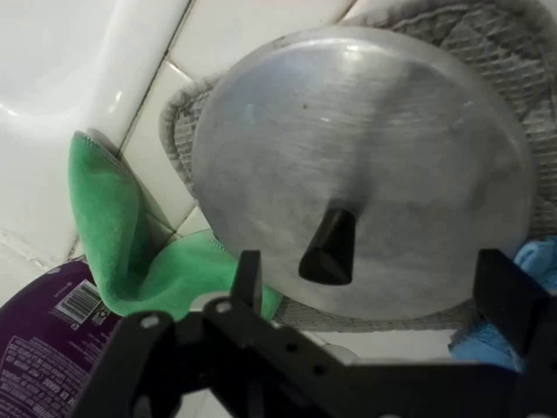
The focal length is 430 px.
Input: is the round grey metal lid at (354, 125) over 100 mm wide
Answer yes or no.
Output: yes
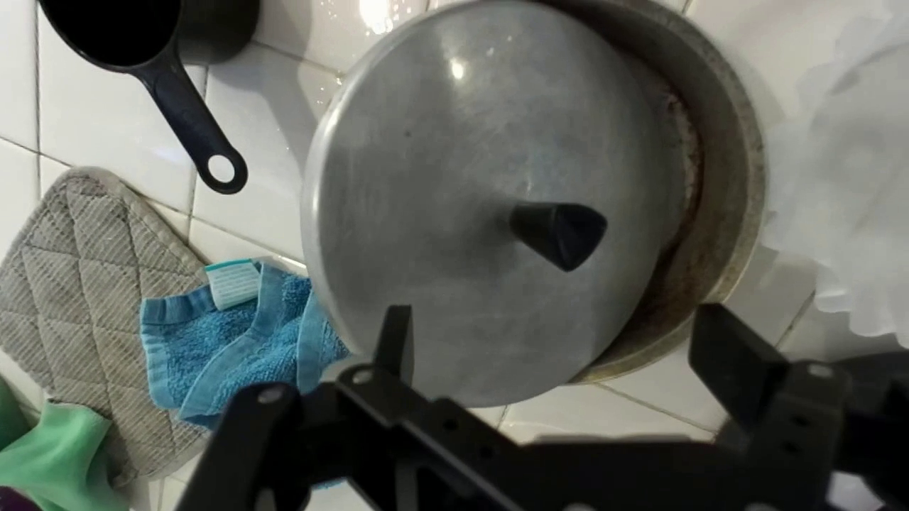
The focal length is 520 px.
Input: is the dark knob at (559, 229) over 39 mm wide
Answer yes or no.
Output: no
